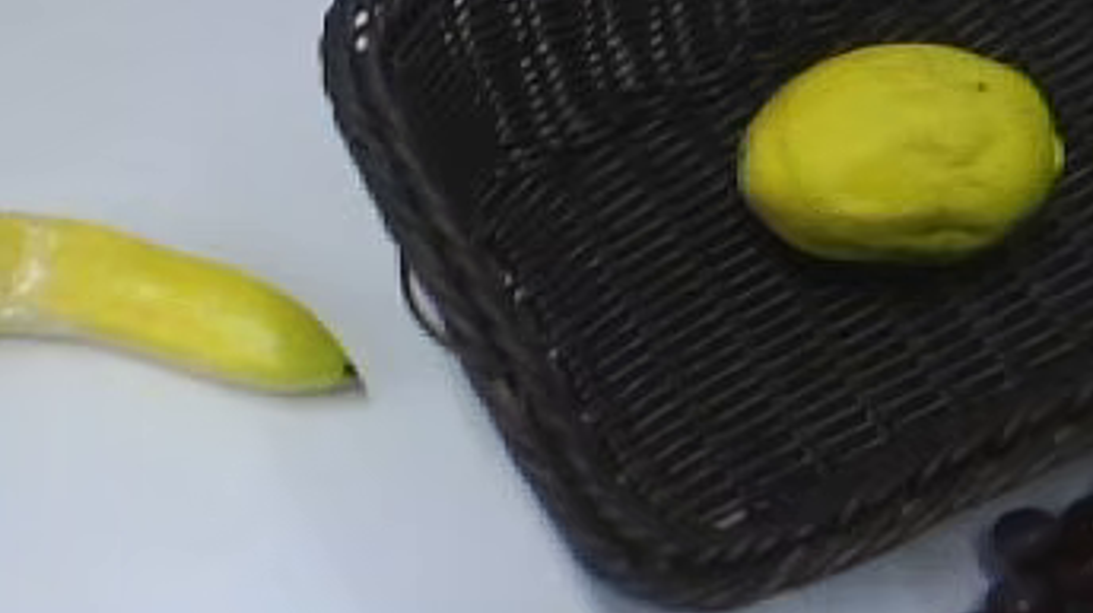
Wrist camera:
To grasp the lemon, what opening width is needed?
2.4 inches, roughly.
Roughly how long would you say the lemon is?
I'd put the lemon at 3.5 inches.
